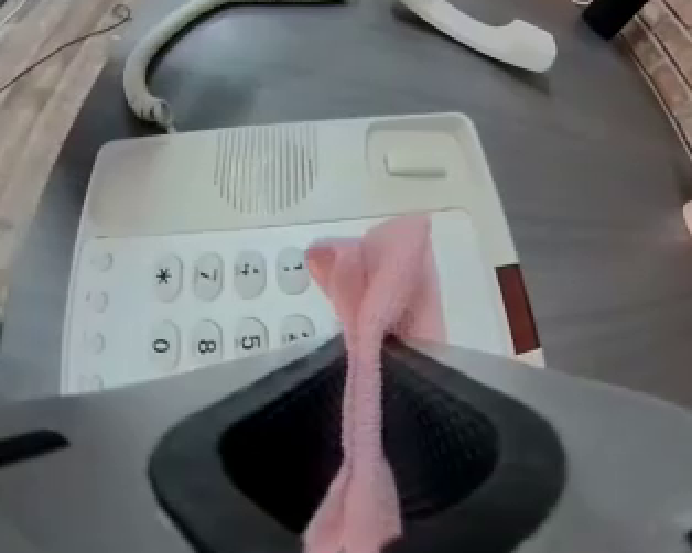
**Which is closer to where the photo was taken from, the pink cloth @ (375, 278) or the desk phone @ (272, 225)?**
The pink cloth.

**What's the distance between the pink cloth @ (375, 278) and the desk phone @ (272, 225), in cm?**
The distance is about 5.9cm.

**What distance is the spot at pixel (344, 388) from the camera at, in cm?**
Maybe 10.9cm.

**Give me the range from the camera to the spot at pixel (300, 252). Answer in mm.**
I'd estimate 144mm.

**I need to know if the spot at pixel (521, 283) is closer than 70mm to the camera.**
No

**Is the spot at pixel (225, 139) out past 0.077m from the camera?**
Yes

